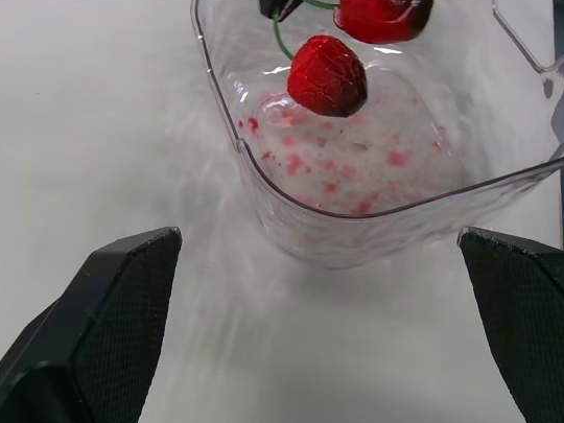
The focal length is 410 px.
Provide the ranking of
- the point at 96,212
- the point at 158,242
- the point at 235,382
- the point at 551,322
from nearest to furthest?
the point at 551,322 < the point at 158,242 < the point at 235,382 < the point at 96,212

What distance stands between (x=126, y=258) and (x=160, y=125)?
0.182m

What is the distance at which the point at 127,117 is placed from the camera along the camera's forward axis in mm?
241

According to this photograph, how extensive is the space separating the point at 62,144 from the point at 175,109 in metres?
0.066

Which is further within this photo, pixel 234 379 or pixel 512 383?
pixel 234 379

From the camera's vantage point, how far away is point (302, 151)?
0.237 metres

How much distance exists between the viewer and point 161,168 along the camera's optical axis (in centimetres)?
22.7

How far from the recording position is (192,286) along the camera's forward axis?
0.652ft

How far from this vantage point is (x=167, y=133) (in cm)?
23.8

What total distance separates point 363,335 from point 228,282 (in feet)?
0.225

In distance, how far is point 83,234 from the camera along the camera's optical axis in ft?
0.681

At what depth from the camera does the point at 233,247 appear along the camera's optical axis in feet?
0.687

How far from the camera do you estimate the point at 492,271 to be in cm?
8.7

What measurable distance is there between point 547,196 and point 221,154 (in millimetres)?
185

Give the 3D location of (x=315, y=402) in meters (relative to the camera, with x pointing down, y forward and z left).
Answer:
(0.082, 0.176, -0.015)

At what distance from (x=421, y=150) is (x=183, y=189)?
13.8 centimetres

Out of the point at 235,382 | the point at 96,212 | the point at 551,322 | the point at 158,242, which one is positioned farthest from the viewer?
the point at 96,212

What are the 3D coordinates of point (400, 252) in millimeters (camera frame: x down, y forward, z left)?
(21, 211, -61)

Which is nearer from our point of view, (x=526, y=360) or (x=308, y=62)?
(x=526, y=360)

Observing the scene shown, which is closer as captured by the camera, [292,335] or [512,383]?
[512,383]

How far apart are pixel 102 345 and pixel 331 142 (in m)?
0.197

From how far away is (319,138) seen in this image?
242 mm

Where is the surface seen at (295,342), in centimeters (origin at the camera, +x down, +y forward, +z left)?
(6.0, 18.9, -0.6)
